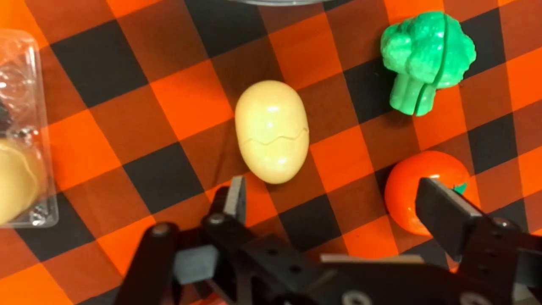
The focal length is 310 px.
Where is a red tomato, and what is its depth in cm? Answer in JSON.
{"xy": [400, 195], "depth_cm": 21.2}
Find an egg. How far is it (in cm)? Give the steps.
Position in the image: (273, 131)
Opposite edges: (264, 80), (280, 183)
Size in pixels = √((280 - 264)² + (183 - 80)²) = 104 px
Physical size ≈ 6.1 cm
Distance = focal length × physical size / size in pixels = 310 × 6.1 / 104 = 18.2 cm
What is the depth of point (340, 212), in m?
0.242
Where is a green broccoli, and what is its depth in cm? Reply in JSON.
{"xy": [423, 59], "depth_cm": 17.1}
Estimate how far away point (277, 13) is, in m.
0.196
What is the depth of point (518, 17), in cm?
22.4
